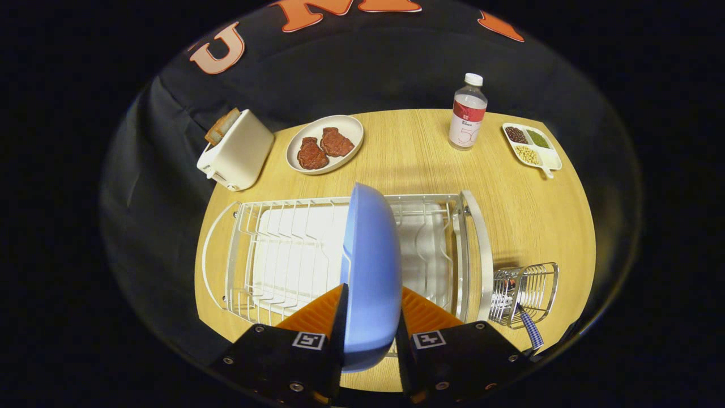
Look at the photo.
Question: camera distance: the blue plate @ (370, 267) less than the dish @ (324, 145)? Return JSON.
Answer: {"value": true}

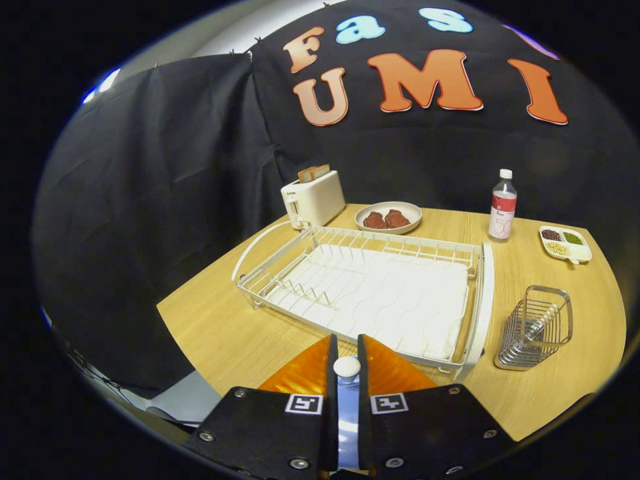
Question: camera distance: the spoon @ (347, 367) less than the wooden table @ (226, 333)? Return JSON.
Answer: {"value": true}

